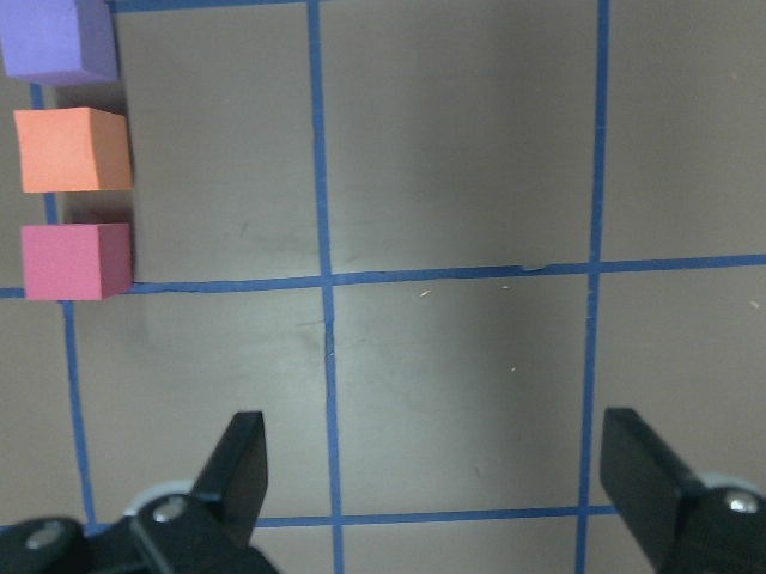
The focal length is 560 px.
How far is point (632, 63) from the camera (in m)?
0.469
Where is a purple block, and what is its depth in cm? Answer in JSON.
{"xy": [56, 41], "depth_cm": 41.0}
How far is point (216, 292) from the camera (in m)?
0.505
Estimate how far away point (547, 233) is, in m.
0.496
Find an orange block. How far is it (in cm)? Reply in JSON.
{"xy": [73, 148], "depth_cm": 42.3}
